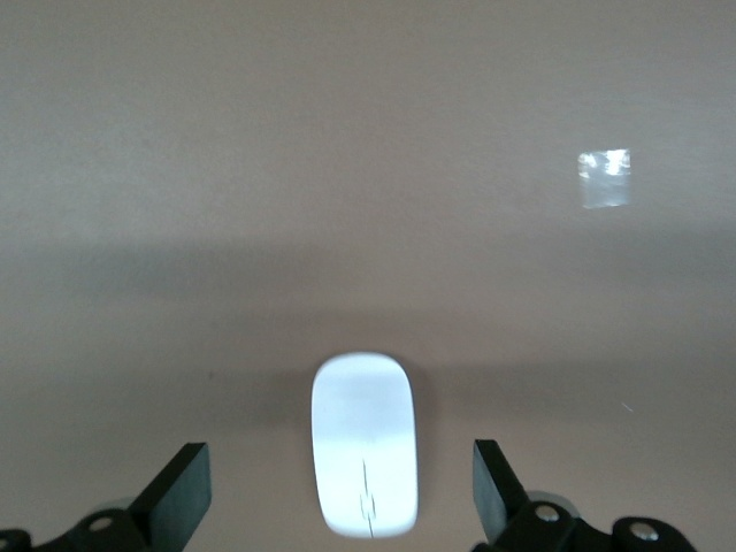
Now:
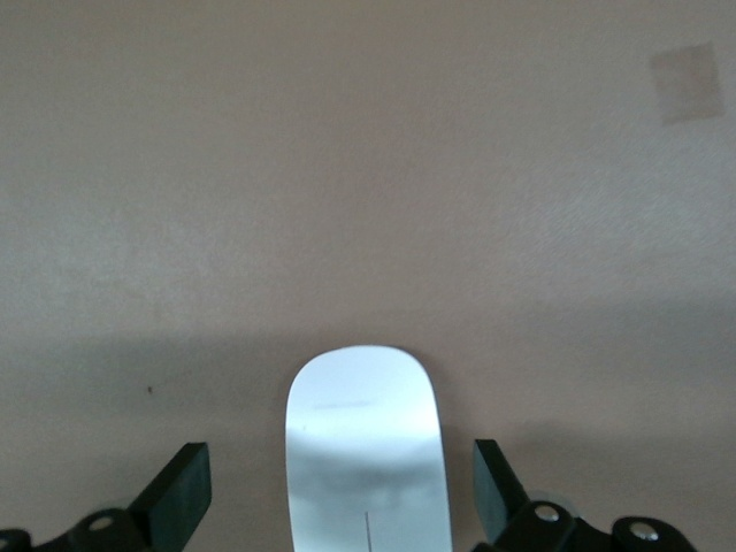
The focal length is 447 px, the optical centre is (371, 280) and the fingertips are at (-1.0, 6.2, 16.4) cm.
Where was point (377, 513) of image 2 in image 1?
[371, 461]
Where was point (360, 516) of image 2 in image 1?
[360, 465]
